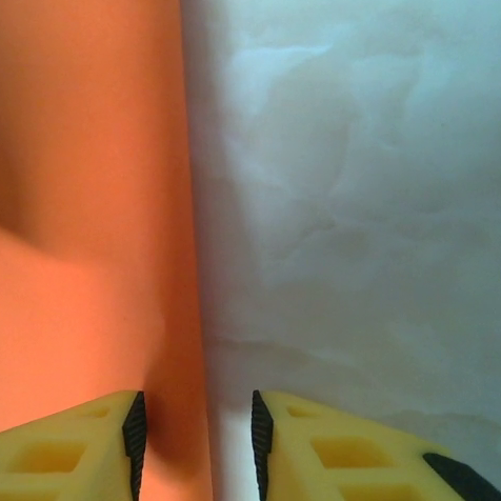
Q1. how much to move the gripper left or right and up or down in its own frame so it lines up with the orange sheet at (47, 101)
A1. 1.6 in to the left, 2.4 in up

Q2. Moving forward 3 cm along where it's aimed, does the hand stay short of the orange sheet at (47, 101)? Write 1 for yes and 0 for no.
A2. 1

